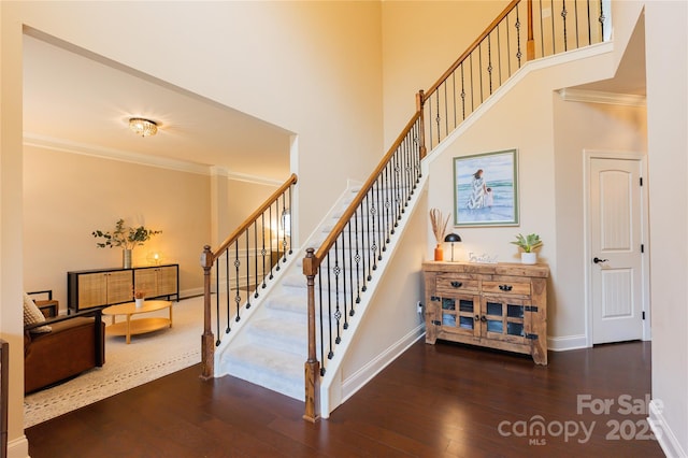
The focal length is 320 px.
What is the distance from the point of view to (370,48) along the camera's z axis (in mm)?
5707

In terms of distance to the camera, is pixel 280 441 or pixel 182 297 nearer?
pixel 280 441

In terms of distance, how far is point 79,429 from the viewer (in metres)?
2.11

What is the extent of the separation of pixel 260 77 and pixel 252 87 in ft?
0.67

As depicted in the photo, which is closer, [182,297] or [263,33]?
[263,33]

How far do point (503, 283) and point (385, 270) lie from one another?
4.05 ft

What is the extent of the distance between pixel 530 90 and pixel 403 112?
256cm

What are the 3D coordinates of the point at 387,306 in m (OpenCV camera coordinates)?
(0.42, 0.75, 3.09)

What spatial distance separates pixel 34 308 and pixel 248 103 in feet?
8.79

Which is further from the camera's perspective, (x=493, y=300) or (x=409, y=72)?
(x=409, y=72)

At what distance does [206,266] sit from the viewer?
9.28ft

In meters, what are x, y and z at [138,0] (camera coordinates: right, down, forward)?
(-1.63, -1.81, 2.53)

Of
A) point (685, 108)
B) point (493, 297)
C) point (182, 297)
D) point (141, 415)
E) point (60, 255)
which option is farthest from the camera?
point (182, 297)

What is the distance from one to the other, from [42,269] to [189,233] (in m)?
2.43

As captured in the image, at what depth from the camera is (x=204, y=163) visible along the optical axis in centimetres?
704

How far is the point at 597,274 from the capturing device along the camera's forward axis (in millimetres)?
3451

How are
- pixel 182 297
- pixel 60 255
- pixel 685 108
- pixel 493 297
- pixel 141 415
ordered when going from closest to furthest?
pixel 685 108 < pixel 141 415 < pixel 493 297 < pixel 60 255 < pixel 182 297

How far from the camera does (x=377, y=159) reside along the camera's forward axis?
227 inches

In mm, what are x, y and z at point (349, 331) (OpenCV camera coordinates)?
(47, 815, 2533)

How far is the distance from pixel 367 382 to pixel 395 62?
549 centimetres

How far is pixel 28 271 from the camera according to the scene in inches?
188

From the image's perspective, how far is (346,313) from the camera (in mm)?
2656

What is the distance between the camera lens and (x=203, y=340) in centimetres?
283
